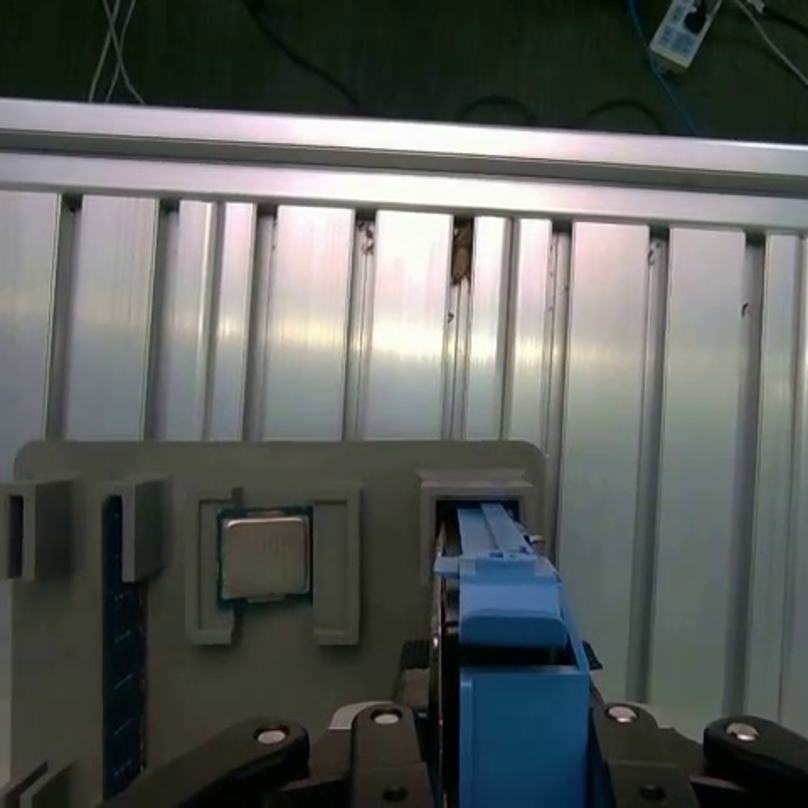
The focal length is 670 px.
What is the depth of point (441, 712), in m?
0.122
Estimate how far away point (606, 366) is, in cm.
27.3
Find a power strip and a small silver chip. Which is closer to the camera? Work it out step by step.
Power strip: pixel (674, 29), depth ≈ 111.7 cm
Small silver chip: pixel (265, 564), depth ≈ 25.0 cm
Depths: 25.0 < 111.7
Answer: small silver chip
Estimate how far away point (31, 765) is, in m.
0.254
